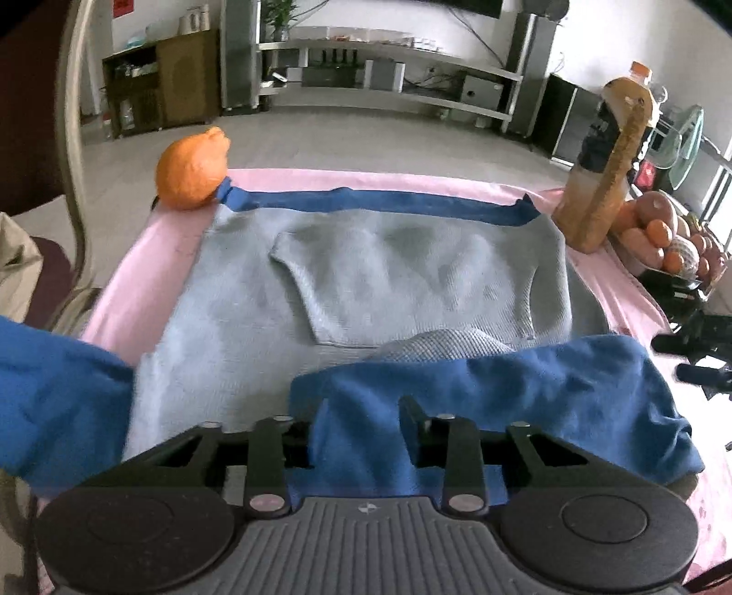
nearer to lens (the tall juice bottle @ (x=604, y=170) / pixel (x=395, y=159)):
tall juice bottle @ (x=604, y=170)
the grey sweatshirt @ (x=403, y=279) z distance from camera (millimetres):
313
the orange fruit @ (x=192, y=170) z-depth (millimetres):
337
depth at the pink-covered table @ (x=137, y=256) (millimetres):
301
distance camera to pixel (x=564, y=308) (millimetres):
301
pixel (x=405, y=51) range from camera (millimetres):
1531
